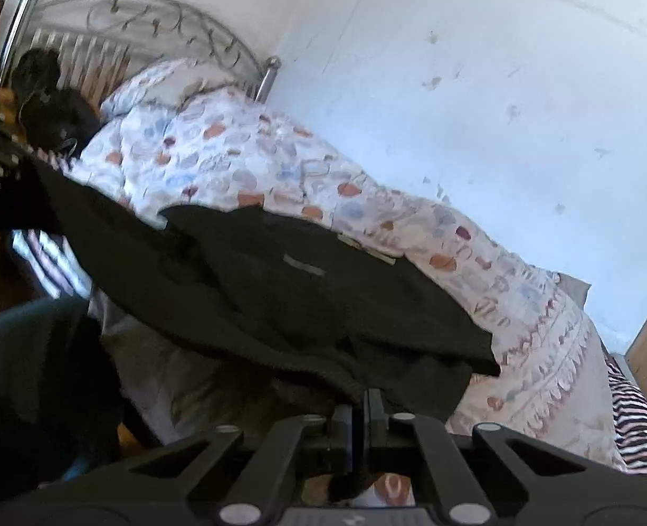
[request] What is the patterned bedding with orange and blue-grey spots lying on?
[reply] The spotted bedding is lying on the bed.
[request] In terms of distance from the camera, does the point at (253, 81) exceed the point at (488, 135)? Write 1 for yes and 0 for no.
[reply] 1
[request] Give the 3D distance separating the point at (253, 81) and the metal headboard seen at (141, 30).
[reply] about 0.83 metres
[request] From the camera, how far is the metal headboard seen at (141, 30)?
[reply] about 1.35 metres
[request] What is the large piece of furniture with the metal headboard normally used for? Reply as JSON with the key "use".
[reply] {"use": "sleeping"}
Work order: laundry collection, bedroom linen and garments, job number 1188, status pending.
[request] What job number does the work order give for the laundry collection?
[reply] Job number 1188
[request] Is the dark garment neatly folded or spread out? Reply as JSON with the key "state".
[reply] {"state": "spread out"}
